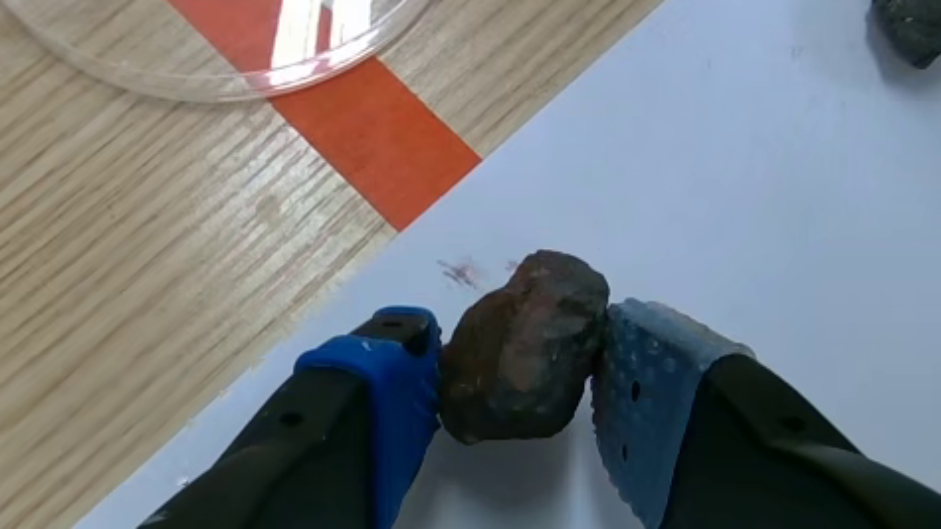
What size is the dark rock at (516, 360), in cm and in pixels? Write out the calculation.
Actual size ≈ 3.0 cm
Endpoints: (485, 438), (560, 254)
Apparent size = √((560 − 485)² + (438 − 254)²) = 199 px
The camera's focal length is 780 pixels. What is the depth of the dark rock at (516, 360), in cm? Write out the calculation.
Distance from the camera = focal length × actual size / apparent size = 780 × 3.0 / 199 = 11.8 cm
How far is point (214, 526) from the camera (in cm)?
7.5
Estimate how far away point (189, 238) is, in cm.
12.9
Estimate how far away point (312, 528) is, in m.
0.09
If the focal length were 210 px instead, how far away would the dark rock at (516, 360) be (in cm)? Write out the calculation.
Distance from the camera = focal length × actual size / apparent size = 210 × 3.0 / 199 = 3.2 cm
